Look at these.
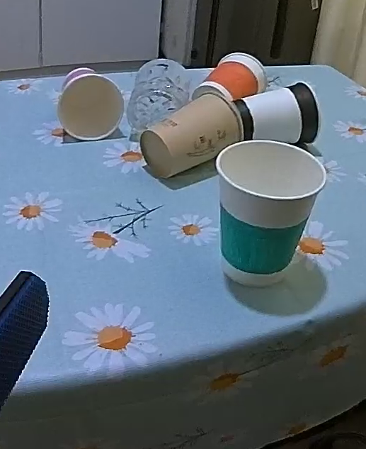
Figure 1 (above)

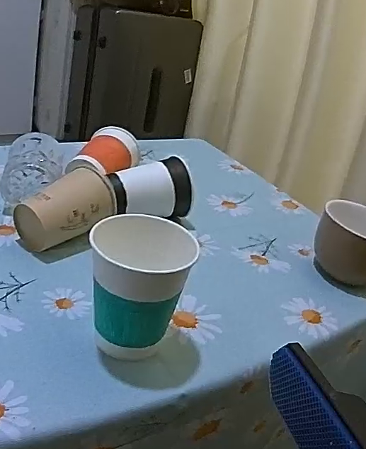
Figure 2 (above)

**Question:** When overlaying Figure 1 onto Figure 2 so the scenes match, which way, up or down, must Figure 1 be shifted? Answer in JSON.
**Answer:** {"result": "down"}

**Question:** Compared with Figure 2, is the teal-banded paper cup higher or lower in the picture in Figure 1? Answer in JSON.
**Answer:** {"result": "higher"}

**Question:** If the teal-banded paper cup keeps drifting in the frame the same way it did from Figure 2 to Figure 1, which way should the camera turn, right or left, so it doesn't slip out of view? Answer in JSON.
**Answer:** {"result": "right"}

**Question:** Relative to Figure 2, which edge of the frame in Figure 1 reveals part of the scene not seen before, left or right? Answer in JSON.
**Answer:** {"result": "left"}

